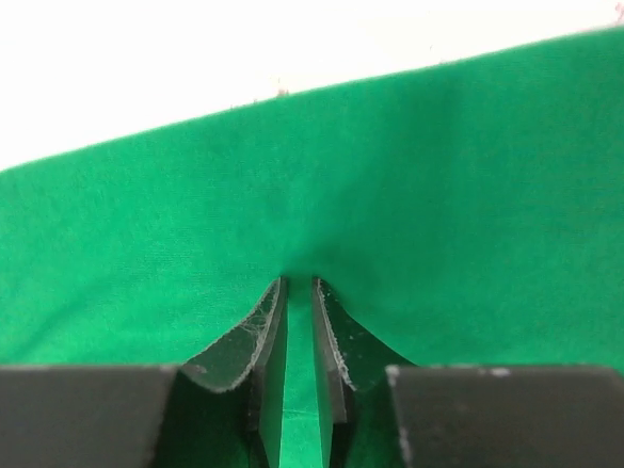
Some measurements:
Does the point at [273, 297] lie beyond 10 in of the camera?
No.
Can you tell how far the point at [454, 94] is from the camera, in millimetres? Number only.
122
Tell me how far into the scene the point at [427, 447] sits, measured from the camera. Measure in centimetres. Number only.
3
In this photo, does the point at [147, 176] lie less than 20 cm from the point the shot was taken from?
Yes.
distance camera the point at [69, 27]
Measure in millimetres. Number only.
143
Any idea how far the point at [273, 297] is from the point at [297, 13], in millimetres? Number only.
87
